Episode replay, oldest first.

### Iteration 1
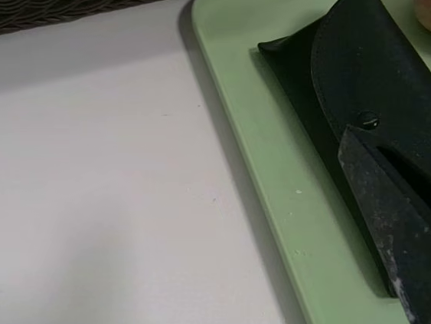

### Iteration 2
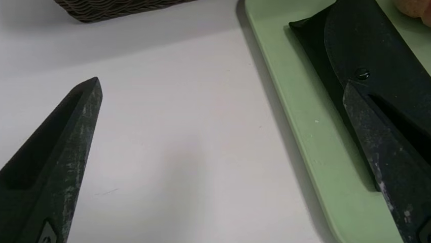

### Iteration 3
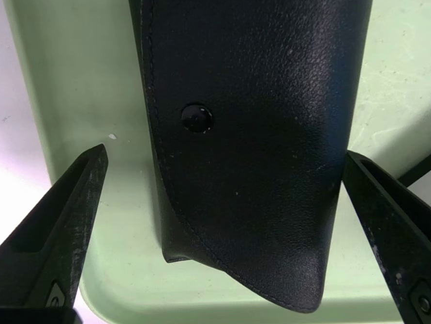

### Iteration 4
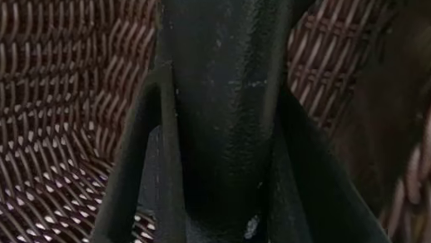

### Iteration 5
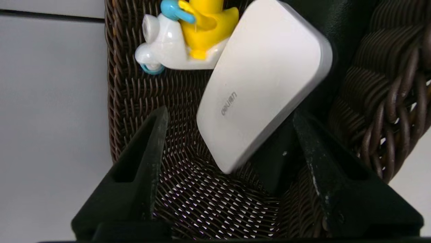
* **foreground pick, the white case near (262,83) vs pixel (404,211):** pixel (404,211)
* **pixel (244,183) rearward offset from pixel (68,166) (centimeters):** 4
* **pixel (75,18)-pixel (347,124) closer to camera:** pixel (347,124)
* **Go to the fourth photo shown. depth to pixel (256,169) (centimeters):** 10
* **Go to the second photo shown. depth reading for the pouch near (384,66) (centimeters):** 25
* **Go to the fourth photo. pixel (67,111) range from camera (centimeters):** 28
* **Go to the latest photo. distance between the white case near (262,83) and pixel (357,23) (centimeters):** 6
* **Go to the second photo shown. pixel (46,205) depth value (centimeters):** 7
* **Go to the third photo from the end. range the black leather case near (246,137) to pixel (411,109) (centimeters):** 8
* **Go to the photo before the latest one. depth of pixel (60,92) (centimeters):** 27
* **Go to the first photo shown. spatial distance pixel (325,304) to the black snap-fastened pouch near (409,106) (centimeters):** 11
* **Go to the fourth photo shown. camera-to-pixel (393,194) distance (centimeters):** 13
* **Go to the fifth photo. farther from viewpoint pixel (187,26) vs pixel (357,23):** pixel (187,26)
